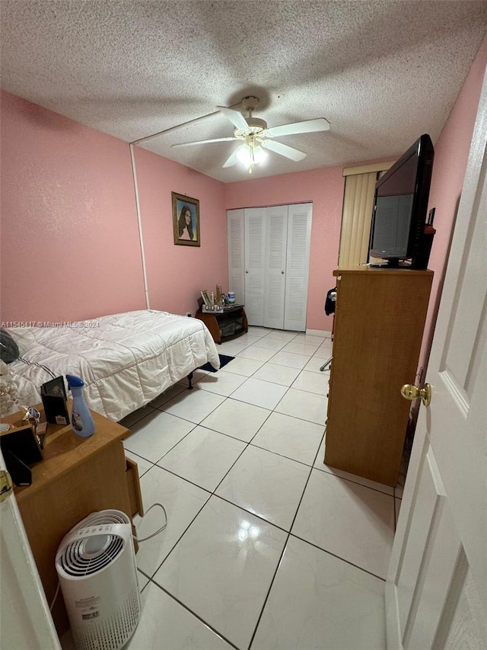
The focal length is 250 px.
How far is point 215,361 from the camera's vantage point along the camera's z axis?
103 inches

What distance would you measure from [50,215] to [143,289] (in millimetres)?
1169

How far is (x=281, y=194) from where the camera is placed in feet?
12.7

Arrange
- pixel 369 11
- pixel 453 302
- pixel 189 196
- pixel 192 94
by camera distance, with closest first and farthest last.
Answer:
pixel 453 302
pixel 369 11
pixel 192 94
pixel 189 196

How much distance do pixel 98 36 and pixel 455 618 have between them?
2.63 metres

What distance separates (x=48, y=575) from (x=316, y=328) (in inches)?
151

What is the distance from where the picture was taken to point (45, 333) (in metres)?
2.09

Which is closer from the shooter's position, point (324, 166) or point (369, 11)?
point (369, 11)

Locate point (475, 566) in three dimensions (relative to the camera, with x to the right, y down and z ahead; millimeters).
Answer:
(368, 383, 400)

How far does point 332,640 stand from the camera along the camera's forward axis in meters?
0.89

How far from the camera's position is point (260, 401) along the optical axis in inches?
91.1

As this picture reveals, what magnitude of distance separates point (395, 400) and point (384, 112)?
2.37 meters

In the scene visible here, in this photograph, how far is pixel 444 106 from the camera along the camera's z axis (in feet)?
6.62

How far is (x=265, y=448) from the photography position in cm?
175

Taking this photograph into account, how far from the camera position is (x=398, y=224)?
55.9 inches

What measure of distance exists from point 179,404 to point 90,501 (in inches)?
53.5

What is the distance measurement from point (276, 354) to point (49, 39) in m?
3.20

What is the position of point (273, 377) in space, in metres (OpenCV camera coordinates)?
(0.33, 0.57, 2.75)

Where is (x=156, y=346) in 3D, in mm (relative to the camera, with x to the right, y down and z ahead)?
(-692, 169, 2000)

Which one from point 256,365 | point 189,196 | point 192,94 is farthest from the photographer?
point 189,196

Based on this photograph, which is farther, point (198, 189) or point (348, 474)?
point (198, 189)

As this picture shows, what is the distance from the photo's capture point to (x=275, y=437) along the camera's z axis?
6.08ft

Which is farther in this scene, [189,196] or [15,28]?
[189,196]
